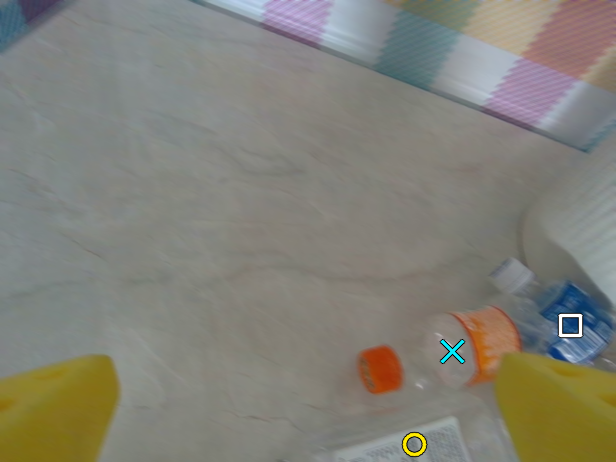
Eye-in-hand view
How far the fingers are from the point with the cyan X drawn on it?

7.9 inches

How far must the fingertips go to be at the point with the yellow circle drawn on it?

6.7 inches

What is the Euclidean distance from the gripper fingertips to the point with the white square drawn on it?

11.7 inches

